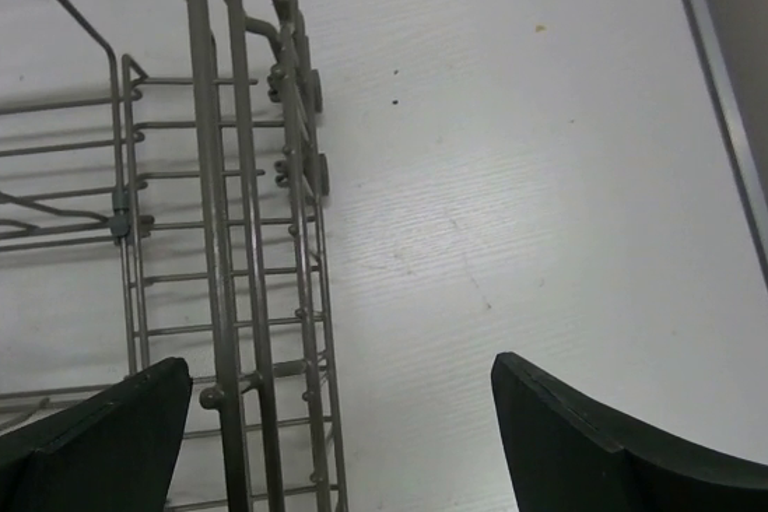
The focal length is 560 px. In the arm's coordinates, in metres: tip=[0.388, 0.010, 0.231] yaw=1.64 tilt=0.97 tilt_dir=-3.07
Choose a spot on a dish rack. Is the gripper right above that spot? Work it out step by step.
Dish rack: at (51, 192)
Where the gripper would land: (357, 356)
Error right in the picture ≈ -0.192 m
Error up in the picture ≈ 0.107 m
Picture right, in the arm's axes = (cos(yaw), sin(yaw)) = (cos(1.64), sin(1.64)) = (-0.069, 0.998)
Picture up, in the arm's axes = (-sin(yaw), cos(yaw)) = (-0.998, -0.069)
Move = error right · picture right + error up · picture up = -0.192 · (-0.069, 0.998) + 0.107 · (-0.998, -0.069) = (-0.094, -0.199) m
Goal = tip + move = (0.388, 0.010) + (-0.094, -0.199) = (0.294, -0.189) m
Length of the move = √((-0.094)² + (-0.199)²) = 0.220 m
Lined up (within 0.02 m)? 0.220 ≥ 0.02, so no
